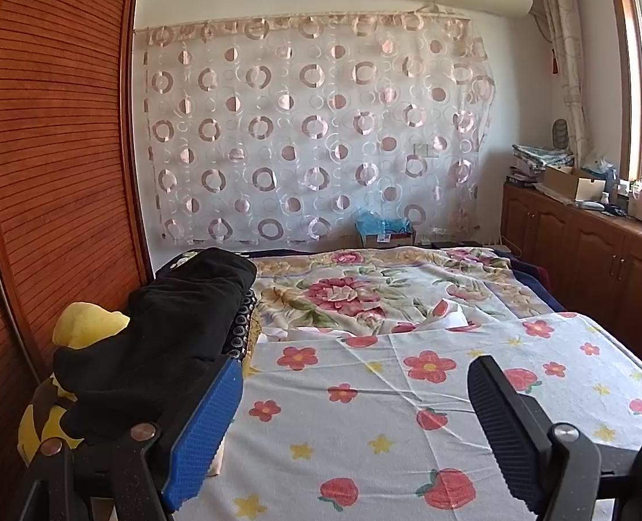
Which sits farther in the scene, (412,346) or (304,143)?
(304,143)

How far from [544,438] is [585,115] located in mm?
2306

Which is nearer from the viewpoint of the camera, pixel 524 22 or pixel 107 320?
pixel 107 320

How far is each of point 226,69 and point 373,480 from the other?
2.118 metres

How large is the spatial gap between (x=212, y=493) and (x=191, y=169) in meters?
2.029

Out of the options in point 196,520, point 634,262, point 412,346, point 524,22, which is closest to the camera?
point 196,520

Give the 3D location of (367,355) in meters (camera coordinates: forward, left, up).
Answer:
(0.459, -0.062, -0.127)

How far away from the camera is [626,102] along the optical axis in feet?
3.969

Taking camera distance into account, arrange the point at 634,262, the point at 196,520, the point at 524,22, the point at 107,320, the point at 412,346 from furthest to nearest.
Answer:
the point at 524,22 > the point at 634,262 > the point at 107,320 > the point at 412,346 > the point at 196,520

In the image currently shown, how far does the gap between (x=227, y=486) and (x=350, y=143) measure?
196.1cm

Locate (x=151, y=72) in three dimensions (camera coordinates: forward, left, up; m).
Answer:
(1.783, 1.071, 1.154)

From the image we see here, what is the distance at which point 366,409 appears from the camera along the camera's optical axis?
1.209ft

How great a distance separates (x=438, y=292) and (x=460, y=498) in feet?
3.158

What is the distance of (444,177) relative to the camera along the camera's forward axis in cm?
204.9

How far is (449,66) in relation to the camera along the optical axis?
5.953 ft

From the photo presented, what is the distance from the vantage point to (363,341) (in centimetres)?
48.6

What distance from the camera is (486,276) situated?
4.124 ft

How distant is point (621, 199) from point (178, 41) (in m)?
2.657

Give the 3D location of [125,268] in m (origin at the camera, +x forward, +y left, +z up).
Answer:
(1.109, 0.692, -0.024)

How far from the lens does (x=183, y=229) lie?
213.2cm

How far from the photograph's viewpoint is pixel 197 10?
167.5 cm

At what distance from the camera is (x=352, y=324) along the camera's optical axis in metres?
0.998

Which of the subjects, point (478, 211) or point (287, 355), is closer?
point (287, 355)
